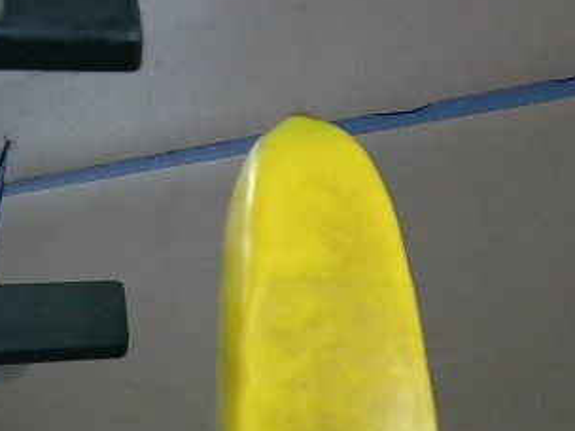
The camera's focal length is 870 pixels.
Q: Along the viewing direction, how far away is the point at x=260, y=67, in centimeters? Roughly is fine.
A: It's 50 cm away.
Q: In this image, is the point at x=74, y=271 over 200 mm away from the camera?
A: Yes
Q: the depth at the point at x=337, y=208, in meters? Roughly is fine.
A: The point at x=337, y=208 sits about 0.14 m away.
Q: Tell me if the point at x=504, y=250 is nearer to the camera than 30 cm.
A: No
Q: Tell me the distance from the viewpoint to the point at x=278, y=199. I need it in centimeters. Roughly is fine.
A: Depth: 14 cm.
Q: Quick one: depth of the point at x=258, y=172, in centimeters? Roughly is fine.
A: About 14 cm.
